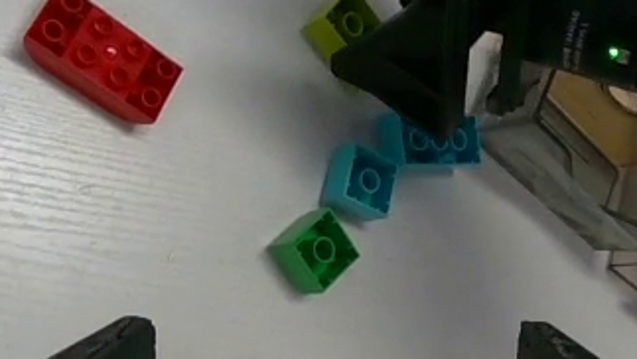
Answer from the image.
* **the long red brick at pixel [103, 52] width estimate:** 4 cm
* **the long red brick at pixel [103, 52] depth (from camera):** 33 cm
